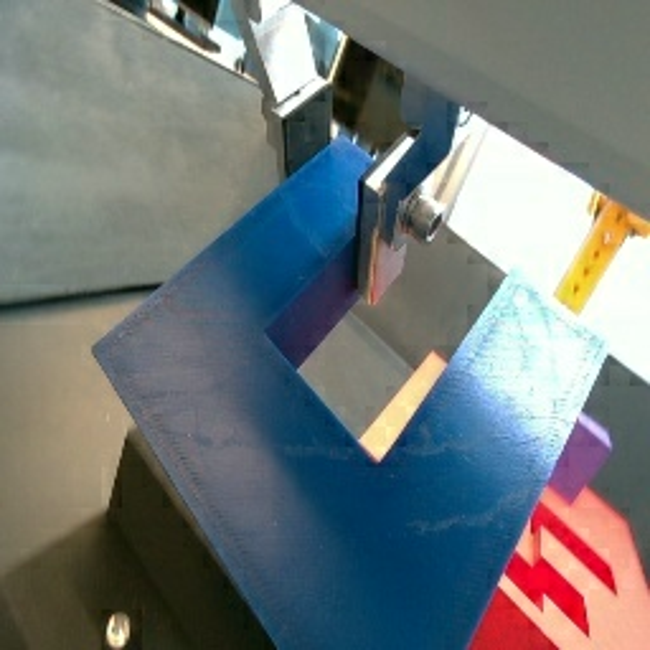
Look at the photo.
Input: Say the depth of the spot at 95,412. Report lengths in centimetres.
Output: 25.2
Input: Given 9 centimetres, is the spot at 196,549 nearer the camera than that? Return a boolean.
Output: false
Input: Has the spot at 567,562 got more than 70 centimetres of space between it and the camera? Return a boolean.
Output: false
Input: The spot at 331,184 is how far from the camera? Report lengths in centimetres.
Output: 13.4
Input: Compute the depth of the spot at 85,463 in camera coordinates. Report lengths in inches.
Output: 8.8
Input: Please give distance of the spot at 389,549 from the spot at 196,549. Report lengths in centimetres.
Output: 12.0
